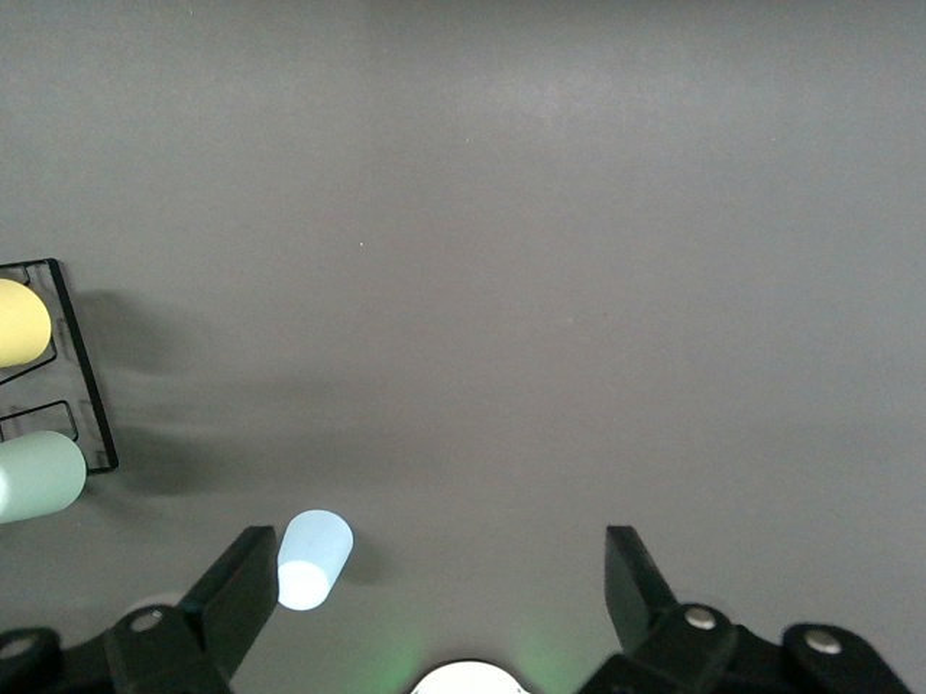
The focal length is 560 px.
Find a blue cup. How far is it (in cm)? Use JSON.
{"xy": [316, 558], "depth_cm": 54.8}
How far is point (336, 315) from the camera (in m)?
0.57
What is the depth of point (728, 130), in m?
0.53
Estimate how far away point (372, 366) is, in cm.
58.1
